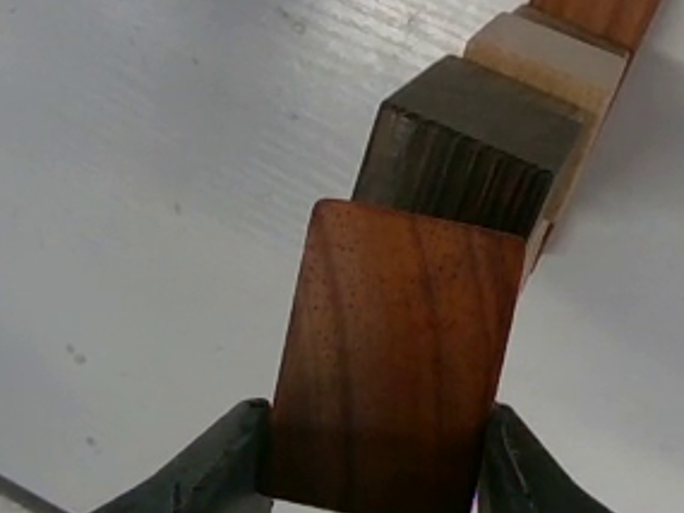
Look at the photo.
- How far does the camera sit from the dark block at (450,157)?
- Its depth is about 14.8 centimetres.
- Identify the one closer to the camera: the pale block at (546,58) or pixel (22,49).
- I'd say the pale block at (546,58).
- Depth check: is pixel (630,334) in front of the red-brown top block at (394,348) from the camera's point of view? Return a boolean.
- False
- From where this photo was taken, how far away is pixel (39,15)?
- Pixel (39,15) sits about 30.6 centimetres away.
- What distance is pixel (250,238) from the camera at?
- About 31.3 centimetres.
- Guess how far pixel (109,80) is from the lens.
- I'd say 30.7 centimetres.
